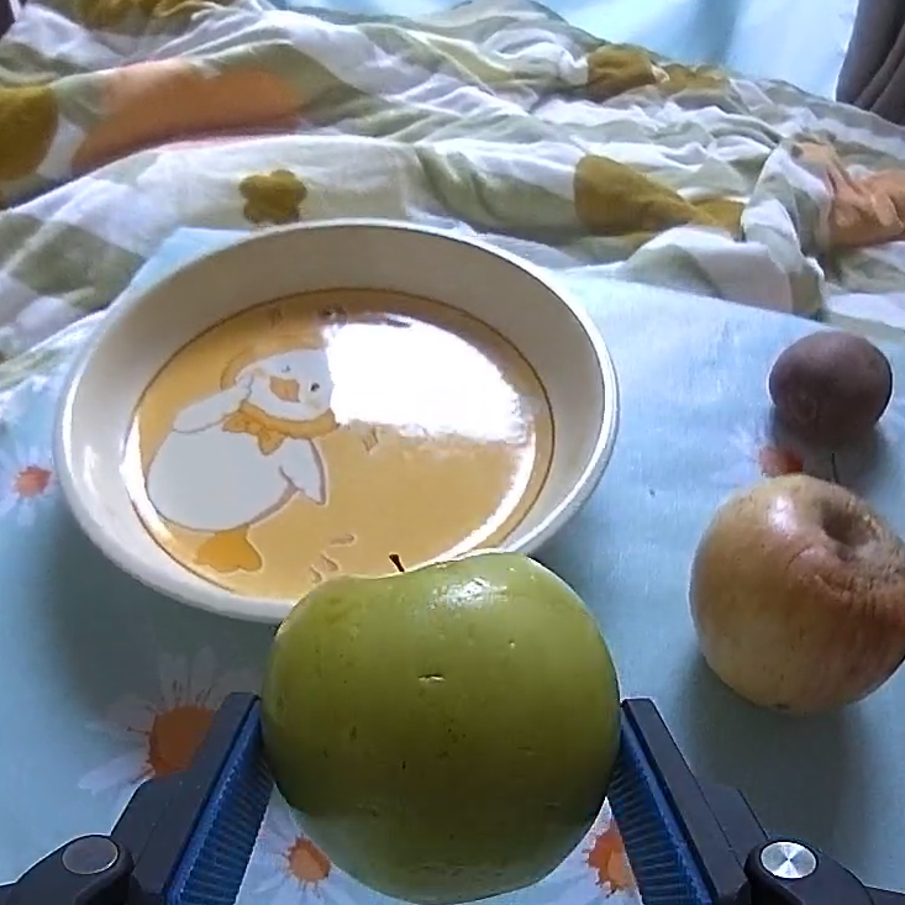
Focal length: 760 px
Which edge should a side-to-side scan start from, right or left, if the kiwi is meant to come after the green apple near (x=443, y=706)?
left

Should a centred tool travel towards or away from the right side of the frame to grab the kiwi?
towards

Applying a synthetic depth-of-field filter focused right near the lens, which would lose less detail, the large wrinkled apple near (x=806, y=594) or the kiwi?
the large wrinkled apple

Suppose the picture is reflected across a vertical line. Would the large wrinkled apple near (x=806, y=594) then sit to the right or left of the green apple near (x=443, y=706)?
left

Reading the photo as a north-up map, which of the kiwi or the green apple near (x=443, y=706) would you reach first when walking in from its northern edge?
the kiwi

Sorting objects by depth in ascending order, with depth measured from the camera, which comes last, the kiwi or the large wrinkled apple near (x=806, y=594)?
the kiwi

